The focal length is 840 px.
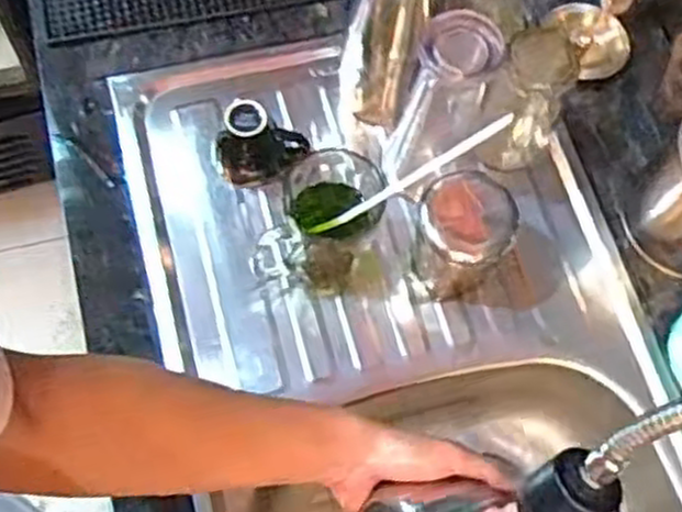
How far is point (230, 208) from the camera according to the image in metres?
0.74

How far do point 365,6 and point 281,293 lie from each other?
25.0 cm

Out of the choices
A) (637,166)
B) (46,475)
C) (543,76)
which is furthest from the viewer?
(637,166)

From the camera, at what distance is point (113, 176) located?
0.72 metres

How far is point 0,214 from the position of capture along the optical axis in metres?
1.58

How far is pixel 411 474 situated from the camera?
1.965 ft

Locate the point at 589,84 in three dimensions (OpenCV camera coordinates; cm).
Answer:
(23.9, -16.5, 81.3)

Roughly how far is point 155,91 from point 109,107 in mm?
48

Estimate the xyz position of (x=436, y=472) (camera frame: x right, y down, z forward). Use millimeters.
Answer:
(68, 155, 601)

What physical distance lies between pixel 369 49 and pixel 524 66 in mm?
135

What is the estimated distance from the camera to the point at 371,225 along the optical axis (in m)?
0.62

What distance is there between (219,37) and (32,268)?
0.99 m

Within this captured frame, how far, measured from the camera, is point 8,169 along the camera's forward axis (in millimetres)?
1492

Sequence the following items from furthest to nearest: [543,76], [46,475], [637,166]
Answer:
1. [637,166]
2. [543,76]
3. [46,475]

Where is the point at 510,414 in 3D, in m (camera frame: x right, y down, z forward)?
(0.155, 0.145, 0.774)

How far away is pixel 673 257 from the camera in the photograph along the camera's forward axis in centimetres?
74.4

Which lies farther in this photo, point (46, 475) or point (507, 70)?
point (507, 70)

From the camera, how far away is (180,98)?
76.1 cm

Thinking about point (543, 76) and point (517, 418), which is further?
point (517, 418)

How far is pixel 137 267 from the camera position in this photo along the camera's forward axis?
2.320ft

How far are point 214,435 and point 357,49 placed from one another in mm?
375

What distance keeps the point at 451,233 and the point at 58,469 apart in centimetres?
32.4

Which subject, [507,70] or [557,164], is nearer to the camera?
[507,70]
